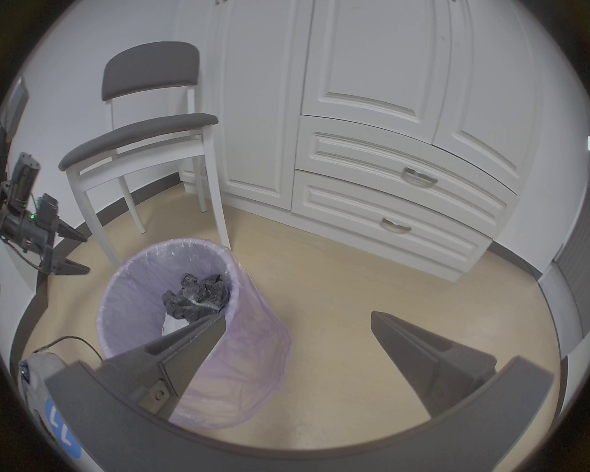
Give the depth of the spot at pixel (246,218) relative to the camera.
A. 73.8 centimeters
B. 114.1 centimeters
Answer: A. 73.8 centimeters
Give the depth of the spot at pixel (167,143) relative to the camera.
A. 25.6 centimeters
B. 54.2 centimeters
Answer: A. 25.6 centimeters
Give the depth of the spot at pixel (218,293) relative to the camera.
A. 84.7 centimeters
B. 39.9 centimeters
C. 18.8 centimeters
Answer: C. 18.8 centimeters
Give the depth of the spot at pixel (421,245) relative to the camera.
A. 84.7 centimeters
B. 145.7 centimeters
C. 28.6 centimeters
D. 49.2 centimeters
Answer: D. 49.2 centimeters
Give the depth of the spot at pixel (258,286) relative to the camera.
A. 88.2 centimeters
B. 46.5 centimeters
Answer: B. 46.5 centimeters
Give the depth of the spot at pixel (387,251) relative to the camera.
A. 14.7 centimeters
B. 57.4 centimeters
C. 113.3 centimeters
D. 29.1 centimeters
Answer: B. 57.4 centimeters
